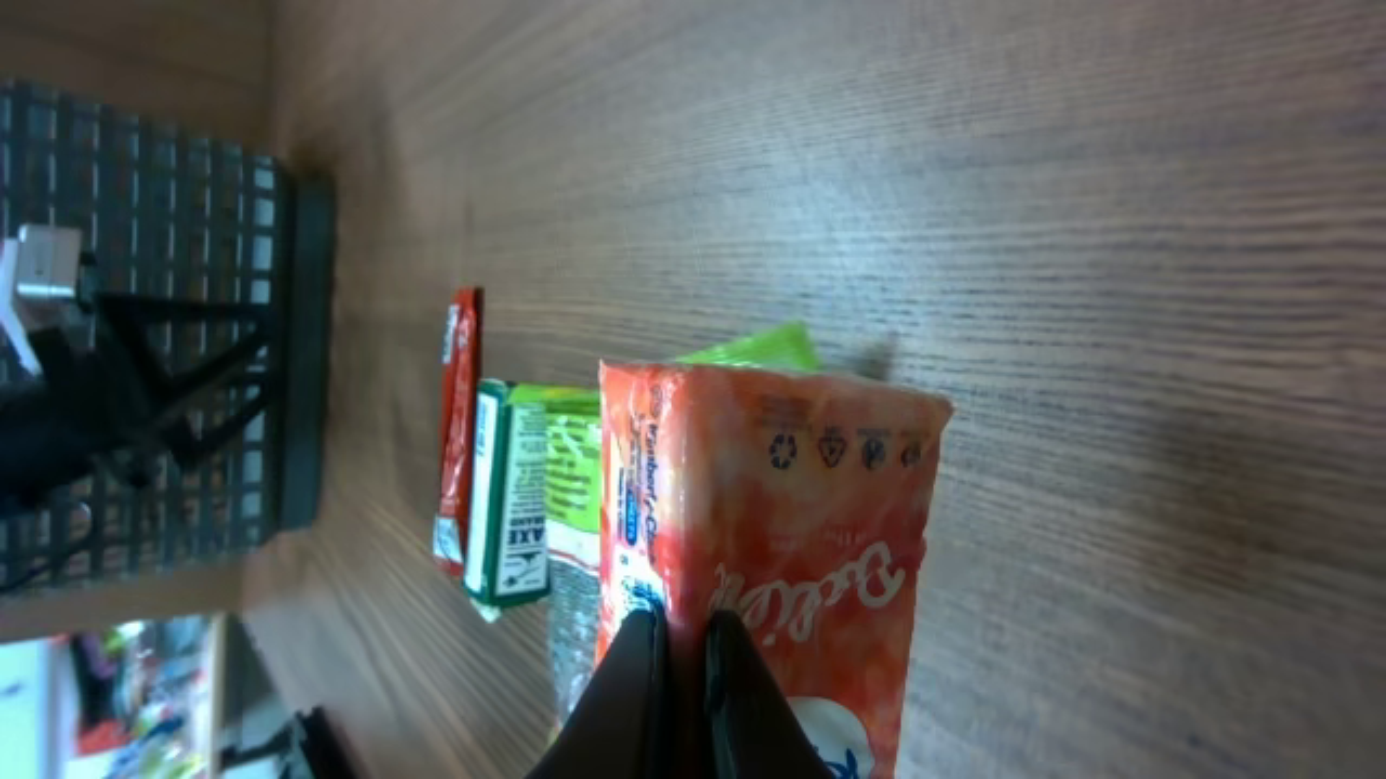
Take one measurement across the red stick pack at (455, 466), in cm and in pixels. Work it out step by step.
Physical size: about 15.5 cm
Edge pixels: (450, 576), (464, 289)
Size in pixels = sqrt((464 - 450)^2 + (576 - 289)^2) = 287 px
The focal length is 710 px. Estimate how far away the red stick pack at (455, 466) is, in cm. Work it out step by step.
Depth = focal length * physical size / size in pixels = 710 * 15.5 / 287 = 38.3 cm
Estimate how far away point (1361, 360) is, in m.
0.117
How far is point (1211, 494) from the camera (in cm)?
13.2
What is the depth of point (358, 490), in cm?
52.8
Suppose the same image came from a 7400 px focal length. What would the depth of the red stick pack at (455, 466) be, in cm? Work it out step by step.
Depth = focal length * physical size / size in pixels = 7400 * 15.5 / 287 = 399.7 cm
